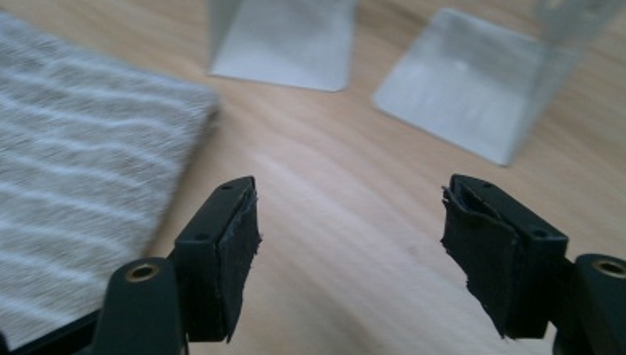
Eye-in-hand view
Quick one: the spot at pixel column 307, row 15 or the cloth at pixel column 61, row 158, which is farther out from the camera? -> The spot at pixel column 307, row 15.
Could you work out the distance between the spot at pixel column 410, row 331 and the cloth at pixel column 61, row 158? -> 7 inches.
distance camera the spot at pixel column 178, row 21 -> 10 inches.
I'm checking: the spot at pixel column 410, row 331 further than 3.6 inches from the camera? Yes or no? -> Yes.
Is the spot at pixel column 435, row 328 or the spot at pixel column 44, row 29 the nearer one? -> The spot at pixel column 435, row 328.
